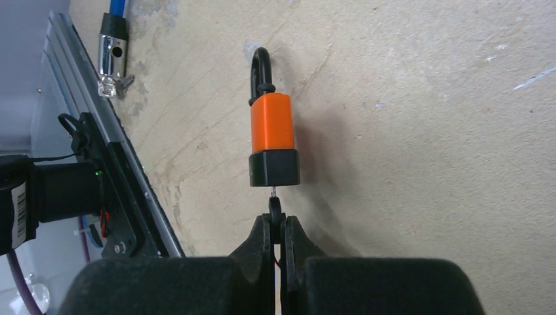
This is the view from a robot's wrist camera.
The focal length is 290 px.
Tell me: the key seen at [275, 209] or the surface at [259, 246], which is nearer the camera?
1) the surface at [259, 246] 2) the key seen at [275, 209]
1
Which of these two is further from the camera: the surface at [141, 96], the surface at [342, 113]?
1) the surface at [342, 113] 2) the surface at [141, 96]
2
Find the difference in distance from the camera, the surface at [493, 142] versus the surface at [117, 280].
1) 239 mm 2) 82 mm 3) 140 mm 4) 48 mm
2
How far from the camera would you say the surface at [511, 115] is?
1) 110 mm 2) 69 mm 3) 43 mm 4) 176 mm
1
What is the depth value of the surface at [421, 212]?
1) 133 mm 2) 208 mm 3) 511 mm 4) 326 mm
1
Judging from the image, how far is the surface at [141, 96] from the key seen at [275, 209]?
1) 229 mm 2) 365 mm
1
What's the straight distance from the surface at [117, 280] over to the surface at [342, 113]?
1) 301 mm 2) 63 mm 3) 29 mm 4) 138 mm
4
